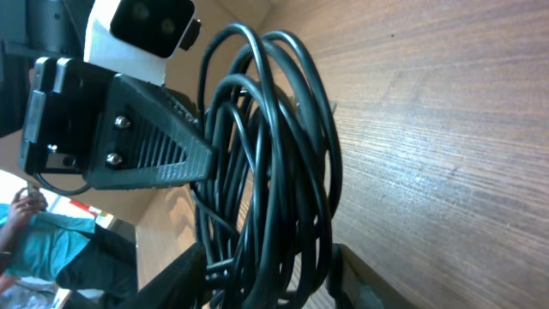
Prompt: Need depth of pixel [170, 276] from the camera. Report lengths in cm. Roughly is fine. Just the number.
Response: 7

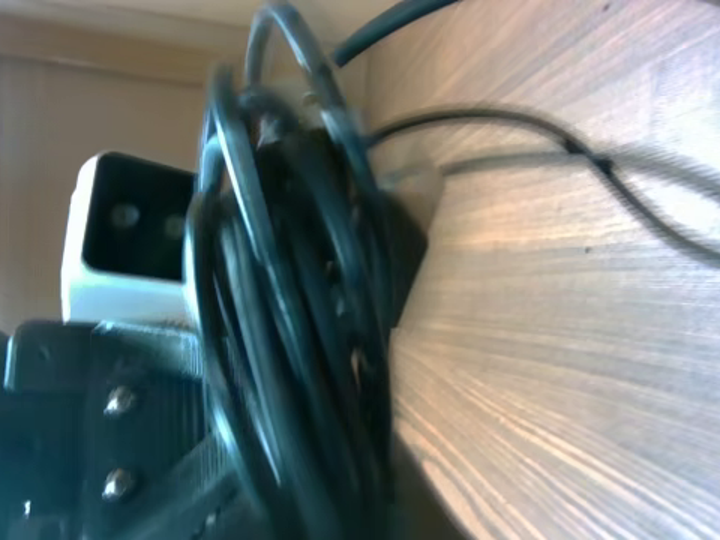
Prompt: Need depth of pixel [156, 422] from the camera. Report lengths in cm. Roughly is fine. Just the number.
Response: 13

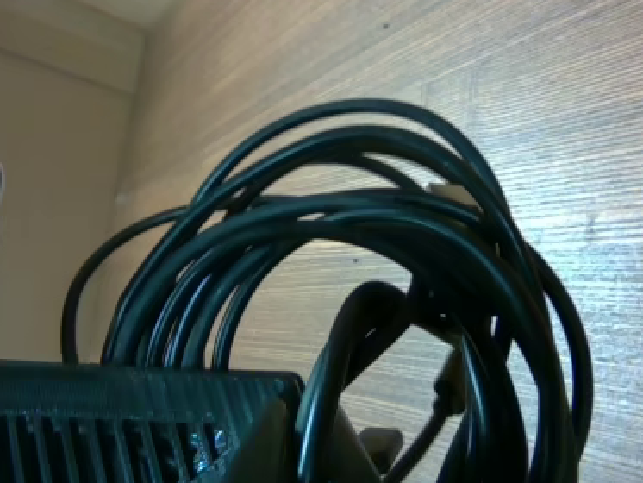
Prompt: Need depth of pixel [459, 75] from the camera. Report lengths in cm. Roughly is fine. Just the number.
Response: 31

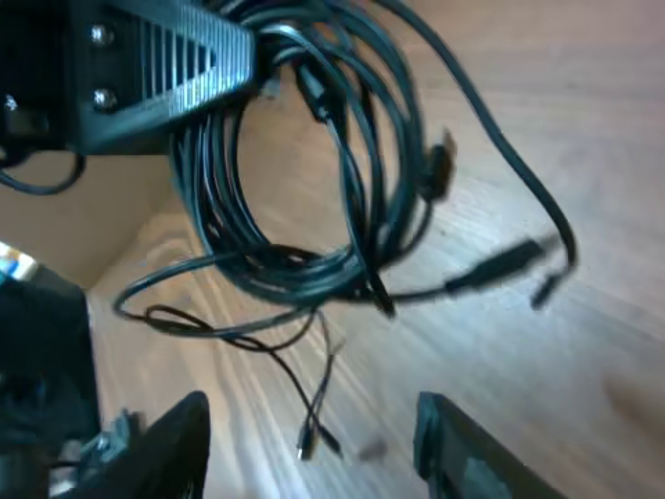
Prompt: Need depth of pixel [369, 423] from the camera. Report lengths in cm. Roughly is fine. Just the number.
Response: 31

